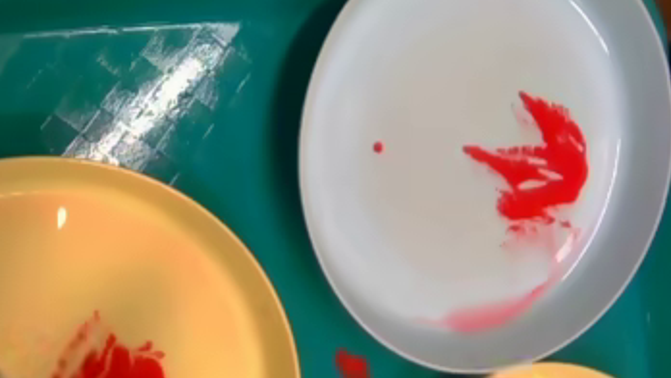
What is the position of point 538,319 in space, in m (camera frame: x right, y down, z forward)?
(0.089, 0.058, 0.302)

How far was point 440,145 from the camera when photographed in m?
0.277

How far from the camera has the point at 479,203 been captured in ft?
0.948

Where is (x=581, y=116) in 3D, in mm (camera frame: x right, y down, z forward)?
(110, -33, 308)

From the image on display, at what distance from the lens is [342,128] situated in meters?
0.252

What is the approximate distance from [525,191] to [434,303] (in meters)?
0.066

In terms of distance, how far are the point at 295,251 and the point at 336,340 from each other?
1.67 inches

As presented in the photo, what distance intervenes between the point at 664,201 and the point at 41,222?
0.271m

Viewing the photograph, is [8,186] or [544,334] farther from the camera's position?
[544,334]

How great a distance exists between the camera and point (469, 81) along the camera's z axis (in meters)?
0.279

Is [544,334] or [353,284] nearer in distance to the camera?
[353,284]

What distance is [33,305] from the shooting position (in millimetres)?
208

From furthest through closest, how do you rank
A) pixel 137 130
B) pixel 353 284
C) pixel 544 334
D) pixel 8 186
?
pixel 544 334, pixel 353 284, pixel 137 130, pixel 8 186

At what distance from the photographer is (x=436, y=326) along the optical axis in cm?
28.2

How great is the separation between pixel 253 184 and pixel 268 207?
1.2 centimetres

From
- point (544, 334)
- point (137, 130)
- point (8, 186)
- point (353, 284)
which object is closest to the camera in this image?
point (8, 186)

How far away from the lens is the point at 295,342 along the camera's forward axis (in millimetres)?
260

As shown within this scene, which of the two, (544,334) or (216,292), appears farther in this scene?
(544,334)

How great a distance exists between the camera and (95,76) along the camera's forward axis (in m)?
0.221

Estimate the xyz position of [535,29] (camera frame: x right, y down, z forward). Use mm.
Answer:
(85, -69, 290)

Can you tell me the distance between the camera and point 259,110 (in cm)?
25.1

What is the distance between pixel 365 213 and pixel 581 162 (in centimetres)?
11.4

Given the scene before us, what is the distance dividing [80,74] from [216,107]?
0.054m
